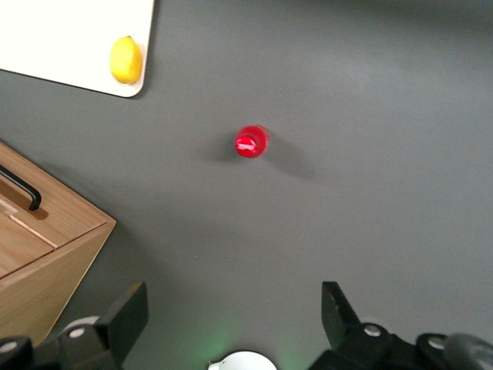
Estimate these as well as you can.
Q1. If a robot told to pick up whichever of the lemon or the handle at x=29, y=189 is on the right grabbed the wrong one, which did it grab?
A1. The handle.

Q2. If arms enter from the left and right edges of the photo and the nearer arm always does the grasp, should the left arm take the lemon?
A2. Yes.

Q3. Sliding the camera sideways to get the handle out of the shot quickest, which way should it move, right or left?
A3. Right.

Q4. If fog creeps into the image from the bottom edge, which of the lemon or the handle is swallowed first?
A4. The handle.

